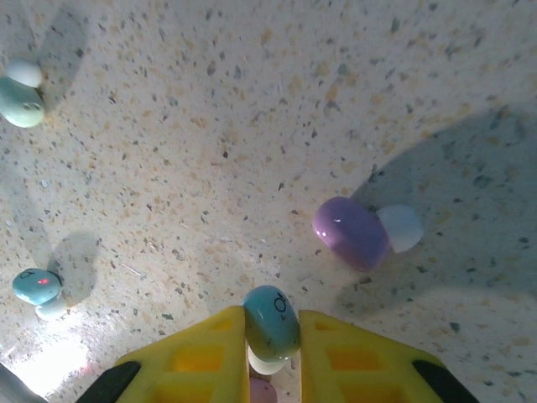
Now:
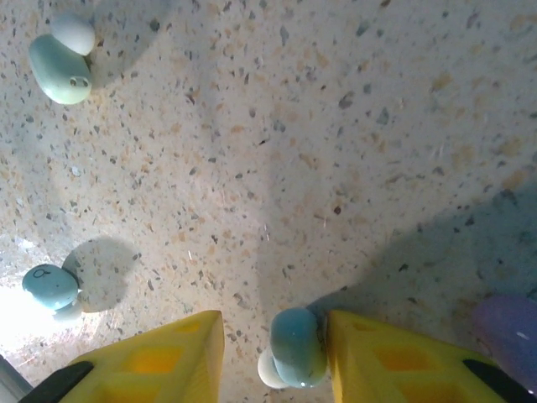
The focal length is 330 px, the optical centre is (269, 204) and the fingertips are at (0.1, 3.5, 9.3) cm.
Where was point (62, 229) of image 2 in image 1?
[42, 237]
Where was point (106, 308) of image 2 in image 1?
[84, 297]
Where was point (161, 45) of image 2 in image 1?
[86, 66]
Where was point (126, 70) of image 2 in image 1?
[66, 91]
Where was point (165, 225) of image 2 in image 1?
[114, 207]
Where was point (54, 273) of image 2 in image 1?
[38, 273]
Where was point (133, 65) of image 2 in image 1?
[71, 86]
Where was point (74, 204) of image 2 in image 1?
[47, 212]
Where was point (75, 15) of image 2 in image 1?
[26, 60]
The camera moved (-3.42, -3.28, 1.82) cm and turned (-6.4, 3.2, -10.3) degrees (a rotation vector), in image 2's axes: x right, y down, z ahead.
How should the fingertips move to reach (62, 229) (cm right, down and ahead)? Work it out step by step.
Match in image 1: (42, 237)
Lens distortion: small
With the camera's turn undone = (42, 237) rotated by (6.4, -3.2, 10.3) degrees = (14, 156)
Shift in y = 156 - 229 = -73 px
Pixels from centre = 156 - 204 = -48 px
Depth = (focal length · move down - pixels from centre · move ahead) / shift = (330 · (-3.28) - (-48) · 1.82) / (-73) = (-1082.4 - (-87.36)) / (-73) = -995.04 / (-73) = 13.6 cm
Right of the camera ≈ -8.7 cm
Down from the camera ≈ 1.0 cm
From the fingertips = (right, down, depth) - fingertips = (-8.7, 1.0, 13.6) - (0.1, 3.5, 9.3) = (-8.8, -2.5, 4.3) cm
Between the fingers? no
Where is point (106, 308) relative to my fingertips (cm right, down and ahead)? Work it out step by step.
Match in image 1: (84, 297)
Lens distortion: small
With the camera's turn undone = (84, 297) rotated by (6.4, -3.2, 10.3) degrees = (52, 225)
Shift in y = 225 - 308 = -83 px
Pixels from centre = 225 - 204 = 21 px
Depth = (focal length · move down - pixels from centre · move ahead) / shift = (330 · (-3.28) - 21 · 1.82) / (-83) = (-1082.4 - 38.22) / (-83) = -1120.62 / (-83) = 13.5 cm
Right of the camera = (x - centre x) · depth / focal length = (106 - 269) · 13.5 / 330 = -6.7 cm
Down from the camera = (y - centre y) · depth / focal length = (308 - 204) · 13.5 / 330 = 4.3 cm
From the fingertips = (right, down, depth) - fingertips = (-6.7, 4.3, 13.5) - (0.1, 3.5, 9.3) = (-6.8, 0.8, 4.2) cm
Between the fingers? no
